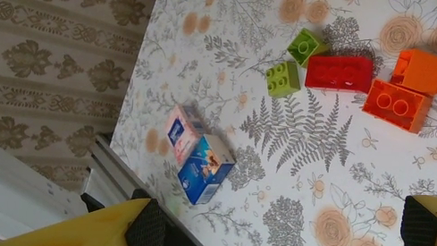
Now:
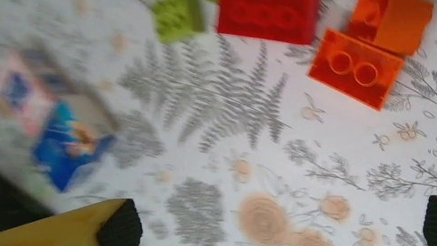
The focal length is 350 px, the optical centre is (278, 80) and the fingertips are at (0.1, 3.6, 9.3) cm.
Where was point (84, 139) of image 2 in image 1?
[214, 162]
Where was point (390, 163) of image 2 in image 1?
[426, 178]
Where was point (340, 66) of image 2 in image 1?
[384, 103]
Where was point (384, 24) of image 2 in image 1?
[409, 72]
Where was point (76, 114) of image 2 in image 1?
[210, 145]
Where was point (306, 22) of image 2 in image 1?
[363, 77]
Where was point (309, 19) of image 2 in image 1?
[365, 75]
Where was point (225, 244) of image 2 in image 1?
out of view
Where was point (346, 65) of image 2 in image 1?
[388, 102]
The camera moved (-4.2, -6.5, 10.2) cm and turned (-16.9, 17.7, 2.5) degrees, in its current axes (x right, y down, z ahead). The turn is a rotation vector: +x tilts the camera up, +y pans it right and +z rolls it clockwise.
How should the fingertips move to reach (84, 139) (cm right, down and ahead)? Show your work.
In image 1: (214, 162)
Lens distortion: small
With the camera's turn undone = (214, 162) rotated by (16.9, -17.7, -2.5) degrees = (96, 65)
Parallax in y = 65 − 139 = -74 px
Pixels from centre = 65 − 80 = -15 px
Depth = (focal length × move down − pixels from centre × move ahead) / parallax = (350 × (-6.5) − (-15) × 10.2) / (-74) = (-2275 − (-153)) / (-74) = -2122 / (-74) = 28.7 cm
Right of the camera ≈ -16.1 cm
Down from the camera ≈ 4.9 cm
From the fingertips = (right, down, depth) − fingertips = (-16.1, 4.9, 28.7) − (0.1, 3.6, 9.3) = (-16.2, 1.3, 19.4) cm
Between the fingers? no
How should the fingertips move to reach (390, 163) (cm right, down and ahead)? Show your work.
In image 1: (426, 178)
Lens distortion: small
With the camera's turn undone = (426, 178) rotated by (16.9, -17.7, -2.5) degrees = (308, 65)
Parallax in y = 65 − 163 = -98 px
Pixels from centre = 65 − 80 = -15 px
Depth = (focal length × move down − pixels from centre × move ahead) / parallax = (350 × (-6.5) − (-15) × 10.2) / (-98) = (-2275 − (-153)) / (-98) = -2122 / (-98) = 21.7 cm
Right of the camera = (x − centre x) × depth / focal length = (390 − 278) × 21.7 / 350 = 6.9 cm
Down from the camera = (y − centre y) × depth / focal length = (163 − 80) × 21.7 / 350 = 5.1 cm
From the fingertips = (right, down, depth) − fingertips = (6.9, 5.1, 21.7) − (0.1, 3.6, 9.3) = (6.8, 1.5, 12.4) cm
Between the fingers? no
